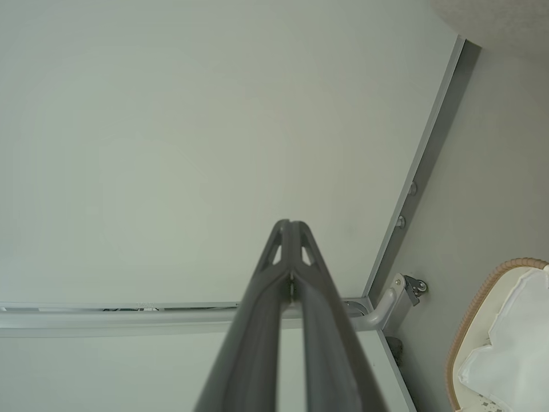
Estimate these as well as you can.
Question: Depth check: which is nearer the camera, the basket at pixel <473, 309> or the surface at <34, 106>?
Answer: the basket at pixel <473, 309>

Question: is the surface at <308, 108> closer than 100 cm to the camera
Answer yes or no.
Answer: yes

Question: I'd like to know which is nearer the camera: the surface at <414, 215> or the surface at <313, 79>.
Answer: the surface at <313, 79>

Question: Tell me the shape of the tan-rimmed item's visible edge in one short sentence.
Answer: Its visible edge is curved, with a rounded corner.

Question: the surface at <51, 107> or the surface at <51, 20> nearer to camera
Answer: the surface at <51, 20>

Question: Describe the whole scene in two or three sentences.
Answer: Large, plain pale panels with metal edging fill most of the view, with a metal bracket where the edges meet. A grey gripper reaches in from the bottom, and a greyish surface lies to the right. In the lower right corner is a partly visible cream item with a tan rim and white material inside.

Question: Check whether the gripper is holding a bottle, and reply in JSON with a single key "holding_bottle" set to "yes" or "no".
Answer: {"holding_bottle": "no"}

